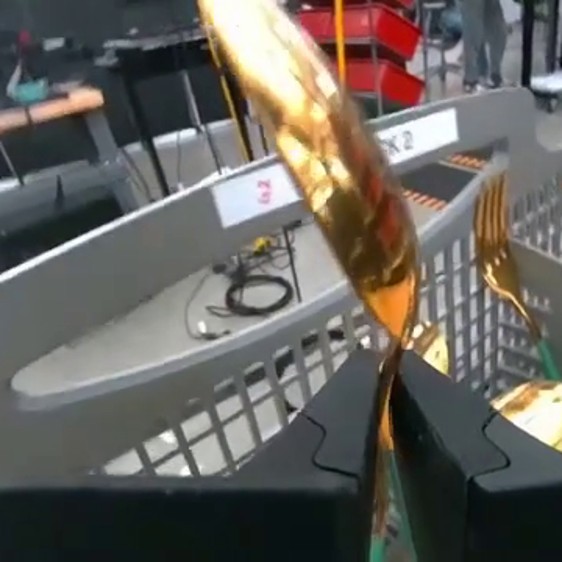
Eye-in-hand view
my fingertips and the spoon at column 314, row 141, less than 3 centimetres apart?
No.
